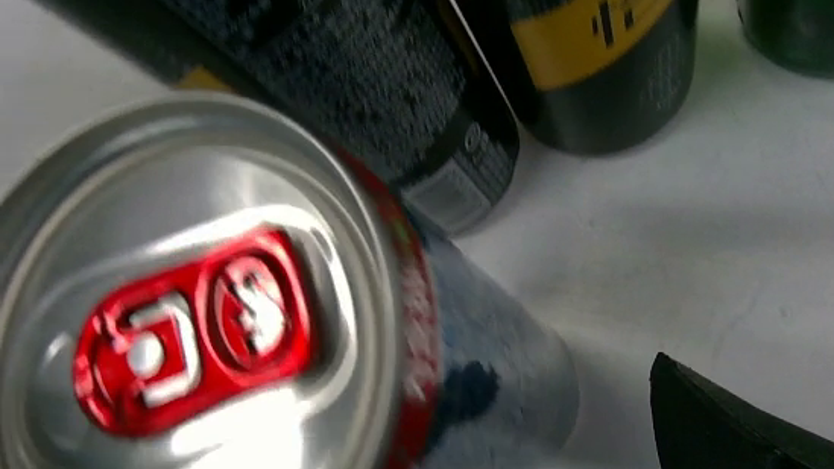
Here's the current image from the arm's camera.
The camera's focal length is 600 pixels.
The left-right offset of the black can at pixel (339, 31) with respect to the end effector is 2 cm left.
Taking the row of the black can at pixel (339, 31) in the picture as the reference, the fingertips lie below it.
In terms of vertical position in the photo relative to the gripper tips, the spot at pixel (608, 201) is further up.
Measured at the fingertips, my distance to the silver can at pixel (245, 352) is 9 cm.
